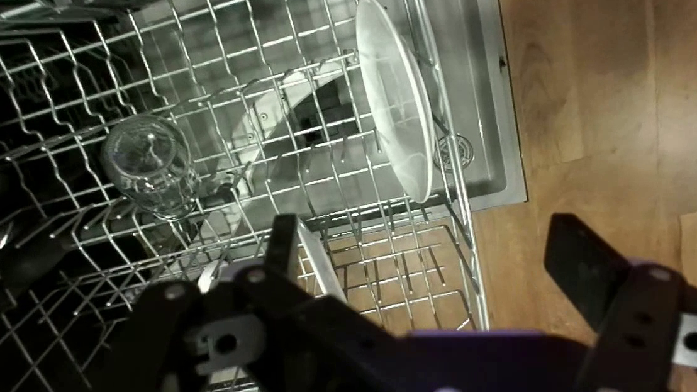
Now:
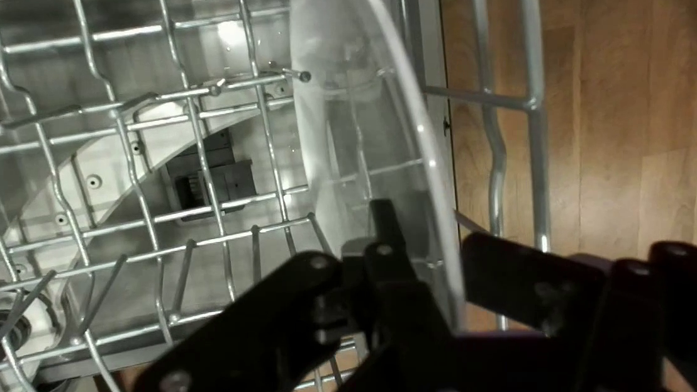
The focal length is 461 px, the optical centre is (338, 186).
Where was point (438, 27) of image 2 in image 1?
out of view
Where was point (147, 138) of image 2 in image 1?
[288, 92]
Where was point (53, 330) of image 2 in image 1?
[248, 193]
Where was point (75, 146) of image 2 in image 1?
[254, 99]
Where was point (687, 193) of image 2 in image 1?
out of view
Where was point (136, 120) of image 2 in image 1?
[282, 83]
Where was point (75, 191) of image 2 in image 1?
[255, 122]
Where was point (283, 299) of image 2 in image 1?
on the gripper
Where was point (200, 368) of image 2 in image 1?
on the gripper
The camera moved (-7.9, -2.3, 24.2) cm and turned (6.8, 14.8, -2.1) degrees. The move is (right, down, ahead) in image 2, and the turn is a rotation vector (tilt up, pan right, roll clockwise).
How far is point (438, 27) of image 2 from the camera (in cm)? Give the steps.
Same point in image 1: out of view, so can't triangulate
Depth by eye: about 64.8 cm
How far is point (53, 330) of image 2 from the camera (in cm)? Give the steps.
Same point in image 1: (248, 193)
Lens distortion: small
Corrected for the turn = (248, 193) rotated by (-6.8, -14.8, 2.1) degrees = (112, 246)
Disparity in y = 246 - 330 = -84 px
Pixels from centre = 246 - 186 = 60 px
Depth = (focal length * move down - pixels from centre * move ahead) / disparity = (461 * (-2.3) - 60 * 24.2) / (-84) = (-1060.3 - 1452) / (-84) = -2512.3 / (-84) = 29.9 cm
